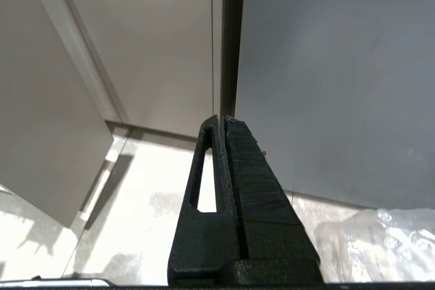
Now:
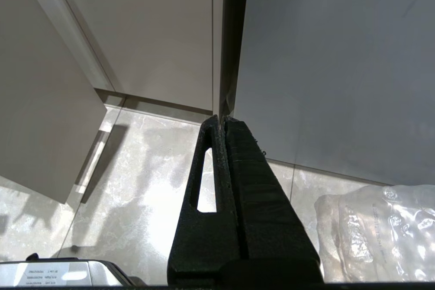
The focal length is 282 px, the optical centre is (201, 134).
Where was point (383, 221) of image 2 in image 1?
[380, 246]
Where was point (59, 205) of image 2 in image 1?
[63, 230]
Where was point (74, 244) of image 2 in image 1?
[75, 270]
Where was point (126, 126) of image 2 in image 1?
[131, 156]
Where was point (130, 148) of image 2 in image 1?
[134, 176]
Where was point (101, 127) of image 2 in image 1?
[107, 157]
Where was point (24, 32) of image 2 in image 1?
[47, 65]
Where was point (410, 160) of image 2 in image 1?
[400, 182]
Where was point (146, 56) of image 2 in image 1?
[152, 89]
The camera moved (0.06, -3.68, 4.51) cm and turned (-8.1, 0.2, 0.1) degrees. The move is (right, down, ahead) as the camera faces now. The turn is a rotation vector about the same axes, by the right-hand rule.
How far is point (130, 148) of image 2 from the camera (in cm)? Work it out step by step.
Match in image 1: (134, 176)
Lens distortion: small
Corrected for the turn = (134, 176) rotated by (8.1, -0.2, -0.1) degrees = (134, 136)
Parallax in y = 136 - 148 = -12 px
Pixels from centre = 136 - 134 = 2 px
Depth = (focal length · move down - pixels from centre · move ahead) / parallax = (282 · (-3.68) - 2 · 4.51) / (-12) = (-1037.76 - 9.02) / (-12) = -1046.78 / (-12) = 87.2 cm
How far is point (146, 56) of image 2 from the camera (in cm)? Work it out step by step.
Match in image 1: (152, 89)
Lens distortion: small
Corrected for the turn = (152, 89) rotated by (8.1, -0.2, -0.1) degrees = (149, 47)
Parallax in y = 47 - 56 = -9 px, too small to triangulate
Estimated depth ≈ 67.2 cm
